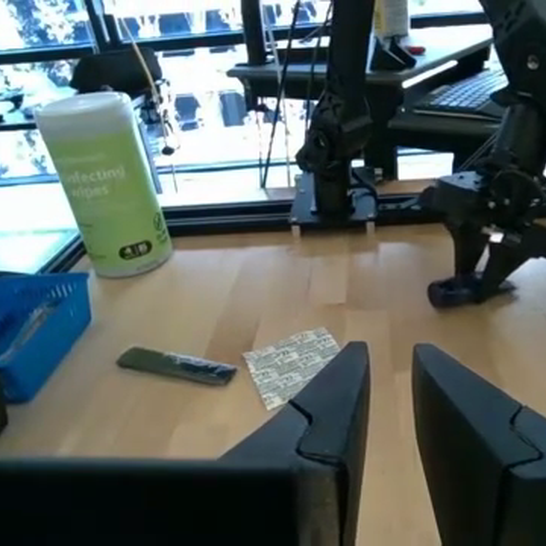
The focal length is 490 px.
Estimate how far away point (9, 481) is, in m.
0.04
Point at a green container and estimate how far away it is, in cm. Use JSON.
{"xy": [87, 122], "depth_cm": 54.0}
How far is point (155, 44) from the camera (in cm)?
311.7
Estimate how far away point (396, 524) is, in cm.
32.9
